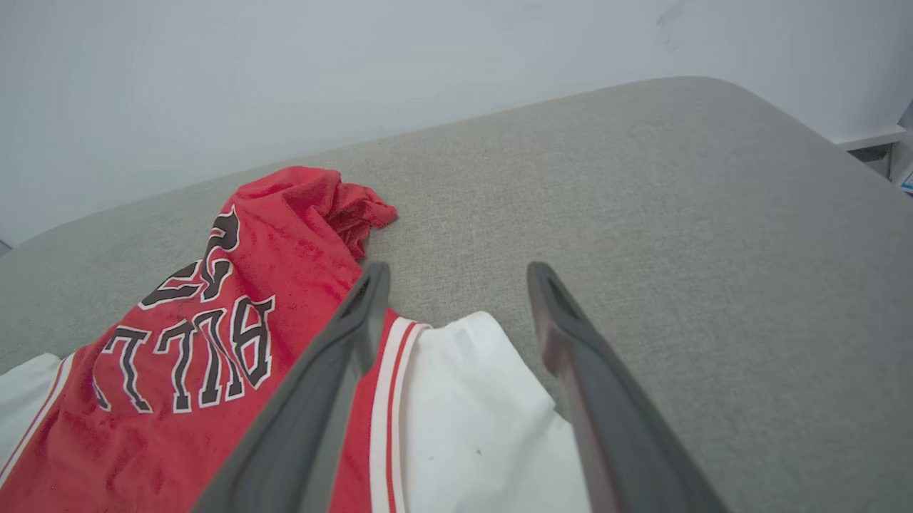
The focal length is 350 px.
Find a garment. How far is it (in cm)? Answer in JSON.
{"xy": [144, 407], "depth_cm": 20.7}
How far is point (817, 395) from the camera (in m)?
0.16
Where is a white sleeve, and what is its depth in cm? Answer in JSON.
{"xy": [489, 457], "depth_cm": 16.3}
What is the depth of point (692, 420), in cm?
16.2
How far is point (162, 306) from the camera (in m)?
0.23
